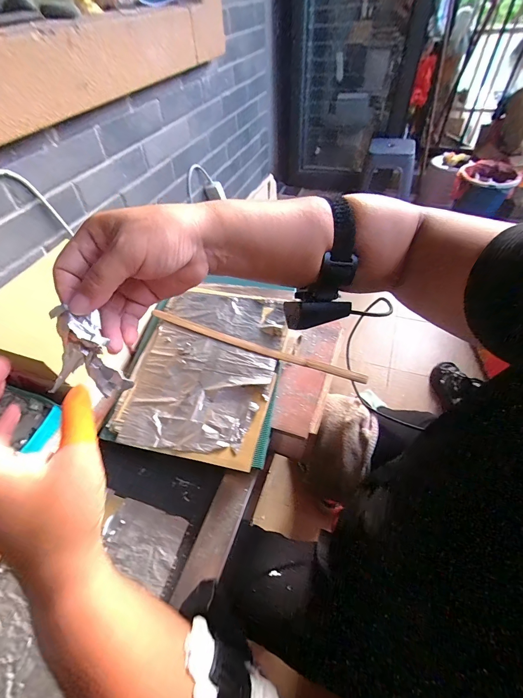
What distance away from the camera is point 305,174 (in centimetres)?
225.9

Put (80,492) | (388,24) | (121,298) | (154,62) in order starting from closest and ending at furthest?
(80,492)
(121,298)
(154,62)
(388,24)

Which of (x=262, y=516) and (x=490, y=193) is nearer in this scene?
(x=262, y=516)

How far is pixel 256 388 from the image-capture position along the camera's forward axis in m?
0.444

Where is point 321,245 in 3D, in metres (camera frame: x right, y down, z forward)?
(0.054, -0.092, 0.284)

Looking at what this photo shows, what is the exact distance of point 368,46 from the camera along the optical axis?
1.813 m

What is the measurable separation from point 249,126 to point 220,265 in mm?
1323

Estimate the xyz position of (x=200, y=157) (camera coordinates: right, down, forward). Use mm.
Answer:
(-196, -618, 1030)

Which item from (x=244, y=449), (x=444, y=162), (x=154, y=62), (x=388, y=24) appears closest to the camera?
(x=244, y=449)

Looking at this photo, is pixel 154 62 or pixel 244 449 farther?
pixel 154 62

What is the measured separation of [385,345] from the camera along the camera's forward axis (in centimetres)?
123.0

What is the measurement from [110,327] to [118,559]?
11.52 inches

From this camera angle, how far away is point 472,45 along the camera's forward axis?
6.134 ft

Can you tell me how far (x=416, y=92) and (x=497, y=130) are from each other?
1.942 feet

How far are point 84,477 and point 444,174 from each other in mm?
2266

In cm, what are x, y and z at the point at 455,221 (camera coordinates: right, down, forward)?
(18.4, -12.0, 30.2)

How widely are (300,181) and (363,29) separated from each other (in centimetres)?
85.1

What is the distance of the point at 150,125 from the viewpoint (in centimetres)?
77.7

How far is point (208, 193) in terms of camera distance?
1.059m

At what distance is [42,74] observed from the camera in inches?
19.43

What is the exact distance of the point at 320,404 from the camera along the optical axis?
47.0 cm

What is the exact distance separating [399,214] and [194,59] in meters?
0.879

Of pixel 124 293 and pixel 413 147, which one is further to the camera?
pixel 413 147
